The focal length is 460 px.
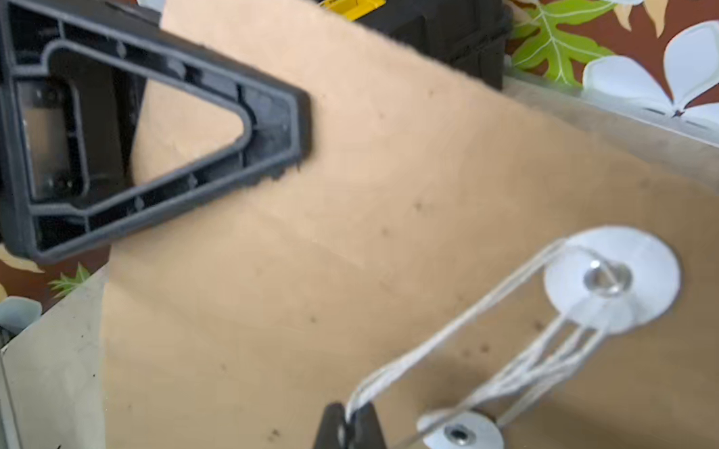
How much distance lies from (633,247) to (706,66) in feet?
1.78

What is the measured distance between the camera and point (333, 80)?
9.8cm

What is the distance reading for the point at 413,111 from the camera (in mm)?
94

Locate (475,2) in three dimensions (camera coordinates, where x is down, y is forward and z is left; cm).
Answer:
(-23.4, 49.2, -12.9)

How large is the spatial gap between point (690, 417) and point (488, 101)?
77 millimetres

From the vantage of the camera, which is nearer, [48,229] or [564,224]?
[564,224]

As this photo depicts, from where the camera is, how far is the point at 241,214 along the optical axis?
4.63 inches

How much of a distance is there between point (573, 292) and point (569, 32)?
0.59 meters

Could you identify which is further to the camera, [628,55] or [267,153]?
[628,55]

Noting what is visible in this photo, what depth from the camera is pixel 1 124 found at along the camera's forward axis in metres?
0.11

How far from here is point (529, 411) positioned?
0.394ft

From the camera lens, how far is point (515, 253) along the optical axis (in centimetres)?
9.8

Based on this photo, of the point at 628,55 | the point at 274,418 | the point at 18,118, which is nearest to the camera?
the point at 18,118

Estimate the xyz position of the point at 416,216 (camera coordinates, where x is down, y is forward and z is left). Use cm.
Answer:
(-0.2, 10.2, -1.3)

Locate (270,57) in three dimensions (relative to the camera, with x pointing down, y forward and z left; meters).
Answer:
(-0.037, 0.102, 0.021)

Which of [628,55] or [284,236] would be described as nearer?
[284,236]

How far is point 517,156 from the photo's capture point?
89 millimetres

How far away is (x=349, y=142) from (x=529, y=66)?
25.38 inches

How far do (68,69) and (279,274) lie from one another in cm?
7.2

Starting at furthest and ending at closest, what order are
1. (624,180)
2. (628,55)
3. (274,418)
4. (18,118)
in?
(628,55)
(274,418)
(18,118)
(624,180)

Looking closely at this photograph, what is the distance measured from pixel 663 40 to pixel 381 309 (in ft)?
1.82

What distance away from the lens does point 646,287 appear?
0.09 metres

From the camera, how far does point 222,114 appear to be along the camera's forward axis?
10.8 centimetres
